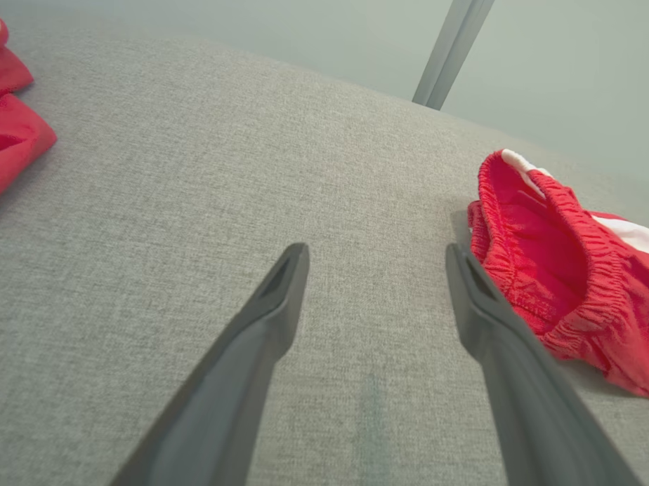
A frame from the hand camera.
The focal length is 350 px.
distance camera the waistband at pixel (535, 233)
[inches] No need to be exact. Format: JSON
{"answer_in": 7}
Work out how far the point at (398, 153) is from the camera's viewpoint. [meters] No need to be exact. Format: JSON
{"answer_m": 0.27}
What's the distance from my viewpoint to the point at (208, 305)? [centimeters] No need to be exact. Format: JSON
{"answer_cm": 15}
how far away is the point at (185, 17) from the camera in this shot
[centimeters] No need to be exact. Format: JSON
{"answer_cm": 62}
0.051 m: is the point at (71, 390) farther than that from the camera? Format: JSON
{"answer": true}
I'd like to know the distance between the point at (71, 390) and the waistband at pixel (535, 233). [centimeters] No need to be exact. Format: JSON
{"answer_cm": 22}
